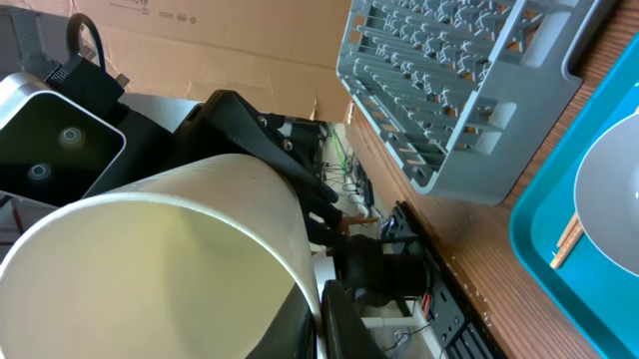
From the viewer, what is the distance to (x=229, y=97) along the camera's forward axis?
15.7 cm

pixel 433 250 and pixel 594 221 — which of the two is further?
pixel 433 250

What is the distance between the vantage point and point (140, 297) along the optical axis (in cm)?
11.4

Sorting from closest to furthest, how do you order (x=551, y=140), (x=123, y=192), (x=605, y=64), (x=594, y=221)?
(x=123, y=192) < (x=594, y=221) < (x=605, y=64) < (x=551, y=140)

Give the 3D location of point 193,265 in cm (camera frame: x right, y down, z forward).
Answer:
(-5.1, 3.6, 13.3)

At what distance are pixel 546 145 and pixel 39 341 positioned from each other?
1.376 ft

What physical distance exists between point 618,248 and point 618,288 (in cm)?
5.8

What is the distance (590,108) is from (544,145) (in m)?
0.061

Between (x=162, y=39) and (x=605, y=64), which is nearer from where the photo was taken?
(x=605, y=64)

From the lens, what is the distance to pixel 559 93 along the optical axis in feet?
1.039

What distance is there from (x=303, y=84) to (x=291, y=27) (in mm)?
152

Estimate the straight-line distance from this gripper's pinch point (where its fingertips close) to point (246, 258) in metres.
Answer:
0.057

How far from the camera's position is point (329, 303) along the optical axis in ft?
0.247

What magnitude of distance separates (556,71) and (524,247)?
18.1 centimetres

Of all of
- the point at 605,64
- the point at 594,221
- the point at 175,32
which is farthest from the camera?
the point at 175,32

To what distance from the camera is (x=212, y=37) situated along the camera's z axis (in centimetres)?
82.3

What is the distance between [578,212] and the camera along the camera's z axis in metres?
0.257

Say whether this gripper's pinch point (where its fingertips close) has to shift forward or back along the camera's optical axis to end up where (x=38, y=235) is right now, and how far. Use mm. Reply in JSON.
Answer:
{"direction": "back", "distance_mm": 18}

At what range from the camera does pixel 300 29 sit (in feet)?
2.762

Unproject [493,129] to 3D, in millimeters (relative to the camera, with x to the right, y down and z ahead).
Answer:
(183, -51, 333)

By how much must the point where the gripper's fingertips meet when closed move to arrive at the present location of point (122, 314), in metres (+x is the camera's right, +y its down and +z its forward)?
(-0.064, 0.010, 0.011)

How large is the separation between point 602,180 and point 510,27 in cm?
14.7

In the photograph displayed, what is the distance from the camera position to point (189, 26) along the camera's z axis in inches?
31.65

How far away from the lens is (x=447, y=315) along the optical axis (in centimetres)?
43.3

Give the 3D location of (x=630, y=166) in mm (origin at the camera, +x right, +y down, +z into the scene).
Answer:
(244, -9, 250)

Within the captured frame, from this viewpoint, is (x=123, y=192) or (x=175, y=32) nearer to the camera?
(x=123, y=192)

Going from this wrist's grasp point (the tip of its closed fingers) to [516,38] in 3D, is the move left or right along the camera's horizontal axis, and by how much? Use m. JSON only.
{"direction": "right", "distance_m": 0.179}
